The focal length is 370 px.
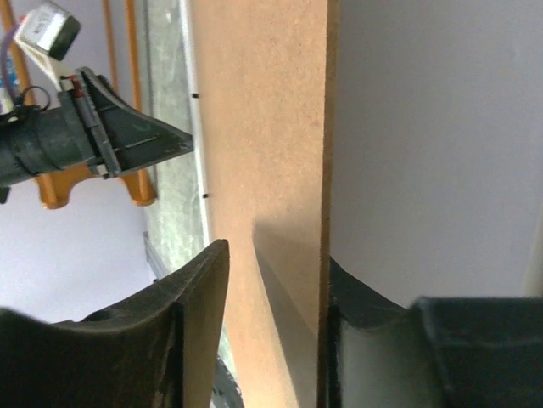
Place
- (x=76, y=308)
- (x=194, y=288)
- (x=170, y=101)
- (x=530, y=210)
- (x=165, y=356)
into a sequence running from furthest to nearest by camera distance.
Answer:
(x=76, y=308) → (x=170, y=101) → (x=530, y=210) → (x=194, y=288) → (x=165, y=356)

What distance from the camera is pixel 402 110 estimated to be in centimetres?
16.4

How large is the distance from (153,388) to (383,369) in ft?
0.131

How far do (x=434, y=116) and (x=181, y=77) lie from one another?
330 mm

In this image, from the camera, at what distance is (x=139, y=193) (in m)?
0.645

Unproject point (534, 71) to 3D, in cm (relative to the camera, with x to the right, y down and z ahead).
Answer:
(8.5, -4.3, 11.6)

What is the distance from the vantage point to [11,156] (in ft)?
1.109

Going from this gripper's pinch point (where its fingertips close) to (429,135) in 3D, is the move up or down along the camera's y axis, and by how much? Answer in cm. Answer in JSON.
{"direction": "up", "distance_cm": 4.7}

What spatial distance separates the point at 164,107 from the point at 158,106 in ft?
0.110

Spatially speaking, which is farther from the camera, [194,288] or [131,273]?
[131,273]

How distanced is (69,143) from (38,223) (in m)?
0.483

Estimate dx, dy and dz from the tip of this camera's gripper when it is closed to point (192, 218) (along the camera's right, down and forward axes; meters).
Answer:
(-0.104, 0.002, 0.345)

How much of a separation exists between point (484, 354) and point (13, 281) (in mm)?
907

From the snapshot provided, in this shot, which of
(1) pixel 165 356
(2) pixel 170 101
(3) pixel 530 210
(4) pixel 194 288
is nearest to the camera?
(1) pixel 165 356

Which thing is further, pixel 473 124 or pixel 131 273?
pixel 131 273

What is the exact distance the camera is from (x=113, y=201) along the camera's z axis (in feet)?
2.596

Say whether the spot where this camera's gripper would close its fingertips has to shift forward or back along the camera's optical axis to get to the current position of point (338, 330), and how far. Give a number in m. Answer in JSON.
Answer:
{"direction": "back", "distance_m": 0.088}

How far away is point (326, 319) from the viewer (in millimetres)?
76

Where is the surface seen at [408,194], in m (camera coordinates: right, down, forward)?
(0.064, -0.005, 0.171)

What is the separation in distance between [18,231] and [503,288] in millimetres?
821

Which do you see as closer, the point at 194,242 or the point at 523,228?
the point at 523,228

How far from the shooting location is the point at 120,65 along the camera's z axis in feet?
2.022

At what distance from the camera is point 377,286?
0.665 ft

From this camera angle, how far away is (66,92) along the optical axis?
0.326 metres

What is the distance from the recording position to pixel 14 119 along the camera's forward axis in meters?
0.346

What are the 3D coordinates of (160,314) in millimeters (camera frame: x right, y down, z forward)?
(-22, 22, 74)

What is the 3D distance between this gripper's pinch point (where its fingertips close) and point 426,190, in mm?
76
